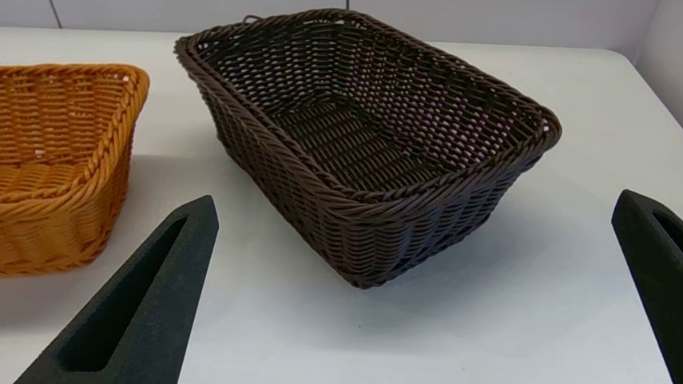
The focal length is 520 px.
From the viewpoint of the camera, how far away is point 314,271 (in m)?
0.366

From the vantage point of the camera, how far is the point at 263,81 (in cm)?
51.0

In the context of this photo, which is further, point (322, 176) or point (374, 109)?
point (374, 109)

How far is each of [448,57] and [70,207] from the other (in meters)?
0.304

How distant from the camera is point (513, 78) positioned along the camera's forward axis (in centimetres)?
62.0

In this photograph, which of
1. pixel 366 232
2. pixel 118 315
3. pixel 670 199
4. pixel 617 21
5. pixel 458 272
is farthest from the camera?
pixel 617 21

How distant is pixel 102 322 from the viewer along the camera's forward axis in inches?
3.45

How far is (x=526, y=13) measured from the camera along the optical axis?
67.9 cm

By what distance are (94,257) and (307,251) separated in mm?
154

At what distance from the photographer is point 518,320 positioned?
32.5 centimetres

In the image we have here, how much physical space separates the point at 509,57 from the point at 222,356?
0.540 meters

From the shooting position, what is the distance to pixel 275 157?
1.100 ft

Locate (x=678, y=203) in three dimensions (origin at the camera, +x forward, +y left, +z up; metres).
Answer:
(0.423, -0.287, -0.010)

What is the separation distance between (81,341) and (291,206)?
0.967ft

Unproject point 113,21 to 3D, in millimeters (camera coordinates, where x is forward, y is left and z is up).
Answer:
(744, 313, 234)

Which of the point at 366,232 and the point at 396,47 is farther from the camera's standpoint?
the point at 396,47

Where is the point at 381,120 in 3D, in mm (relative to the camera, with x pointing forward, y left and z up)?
(505, -39, 69)

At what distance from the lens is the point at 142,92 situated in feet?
1.376

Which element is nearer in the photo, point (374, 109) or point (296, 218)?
point (296, 218)

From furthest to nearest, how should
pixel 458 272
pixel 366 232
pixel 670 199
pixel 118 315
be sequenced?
pixel 670 199 → pixel 458 272 → pixel 366 232 → pixel 118 315

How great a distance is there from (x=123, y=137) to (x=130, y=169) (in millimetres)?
108

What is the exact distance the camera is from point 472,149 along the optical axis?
1.376 feet
